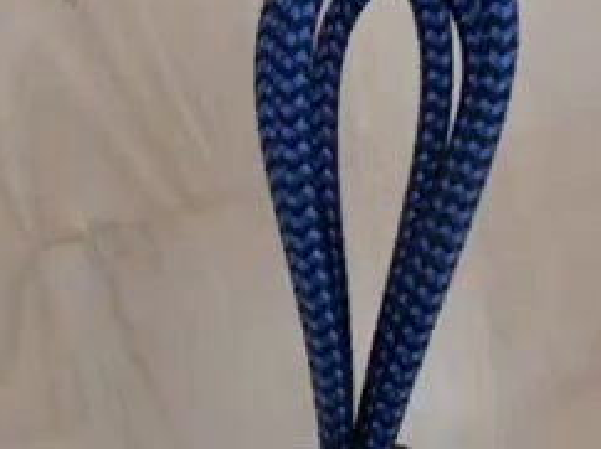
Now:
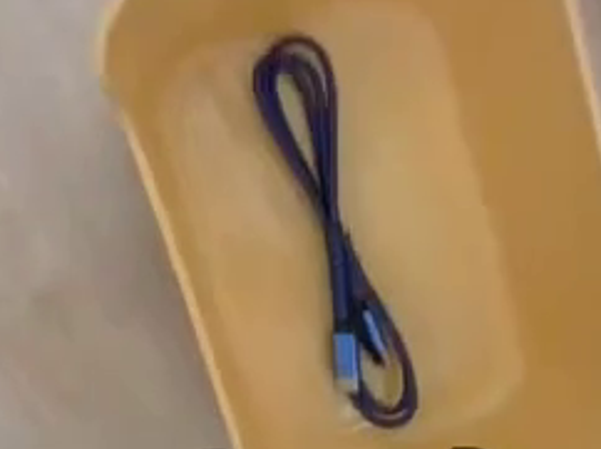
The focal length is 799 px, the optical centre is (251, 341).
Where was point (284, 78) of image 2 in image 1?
out of view
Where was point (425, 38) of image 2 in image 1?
out of view
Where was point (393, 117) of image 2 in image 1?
out of view
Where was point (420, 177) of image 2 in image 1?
out of view
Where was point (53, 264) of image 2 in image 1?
out of view
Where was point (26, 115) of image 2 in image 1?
out of view
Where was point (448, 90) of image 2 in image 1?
out of view
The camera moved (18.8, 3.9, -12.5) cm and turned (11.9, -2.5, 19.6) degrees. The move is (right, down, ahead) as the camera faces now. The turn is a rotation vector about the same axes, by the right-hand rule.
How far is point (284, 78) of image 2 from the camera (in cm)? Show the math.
In image 1: out of view, so can't triangulate
Depth ~ 30.9 cm
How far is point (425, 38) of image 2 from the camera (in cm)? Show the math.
In image 1: out of view, so can't triangulate
Depth ~ 31.0 cm
